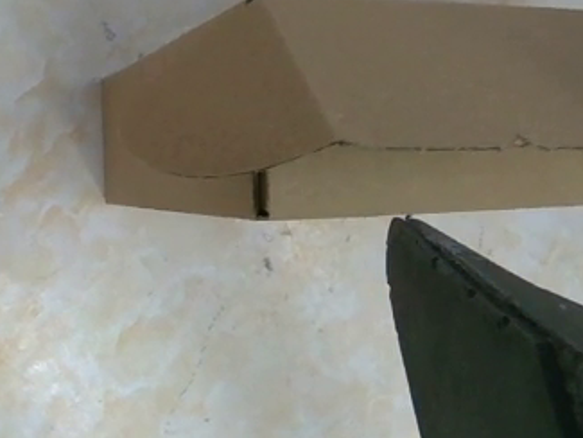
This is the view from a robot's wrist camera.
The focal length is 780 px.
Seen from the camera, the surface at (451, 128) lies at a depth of 20 cm.
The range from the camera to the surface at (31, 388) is 36 cm.
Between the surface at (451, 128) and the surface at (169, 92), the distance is 8 cm.
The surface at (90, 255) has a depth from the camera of 37 cm.
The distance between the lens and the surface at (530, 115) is 21 cm.
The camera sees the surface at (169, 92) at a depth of 23 cm.
